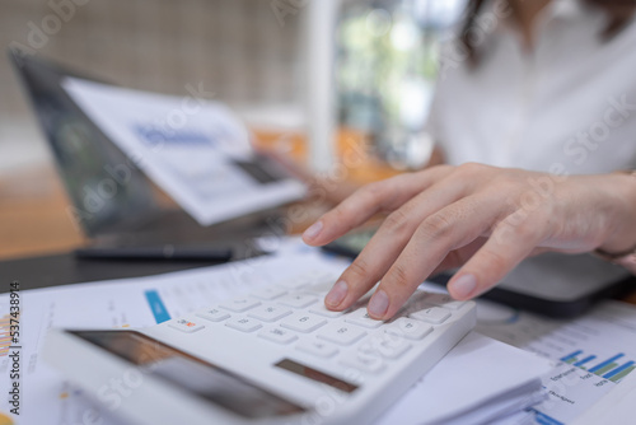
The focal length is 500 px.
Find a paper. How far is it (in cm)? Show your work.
Pixel: (185, 149)
Edges: (65, 80), (284, 202)
Span in pixels = sqrt((284 - 65)^2 + (202 - 80)^2) = 251 px
Physical span: about 23.5 cm
Distance from the camera = focal length * physical span / span in pixels = 500 * 23.5 / 251 = 46.8 cm
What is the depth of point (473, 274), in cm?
22.6
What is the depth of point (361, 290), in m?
0.253
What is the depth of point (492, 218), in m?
0.256
